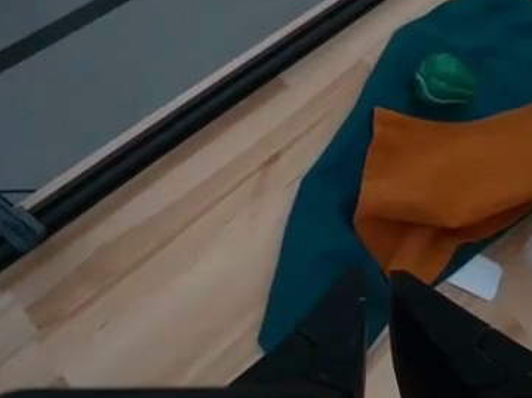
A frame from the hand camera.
Please report the distance between the fingertips and the bright green toy fruit. Round it.
It measures 14in.

